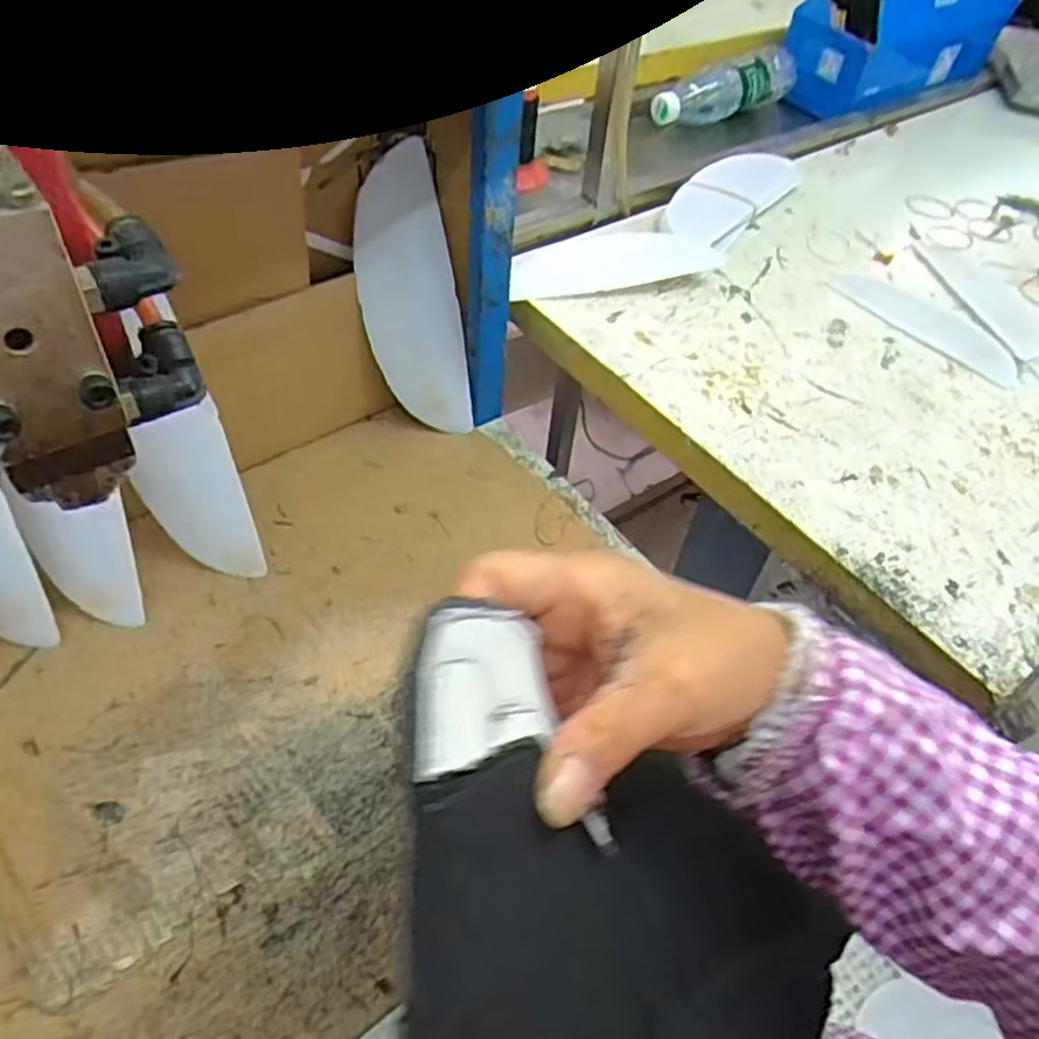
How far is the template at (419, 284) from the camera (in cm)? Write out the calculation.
Edge pixels: (393, 145), (449, 434)
Real span ≈ 23.8 cm
Span in pixels = sqrt((449 - 393)^2 + (434 - 145)^2) = 294 px
Focal length ≈ 790 px
Depth = focal length * real span / span in pixels = 790 * 23.8 / 294 = 64.0 cm
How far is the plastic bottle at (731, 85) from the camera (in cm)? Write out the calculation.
Edge pixels: (651, 119), (795, 66)
Real span ≈ 19.6 cm
Span in pixels = sqrt((795 - 651)^2 + (119 - 66)^2) = 153 px
Depth = focal length * real span / span in pixels = 790 * 19.6 / 153 = 101.2 cm
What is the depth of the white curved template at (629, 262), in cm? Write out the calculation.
Edge pixels: (509, 283), (722, 253)
Real span ≈ 20.7 cm
Span in pixels = sqrt((722 - 509)^2 + (283 - 253)^2) = 215 px
Depth = focal length * real span / span in pixels = 790 * 20.7 / 215 = 76.1 cm
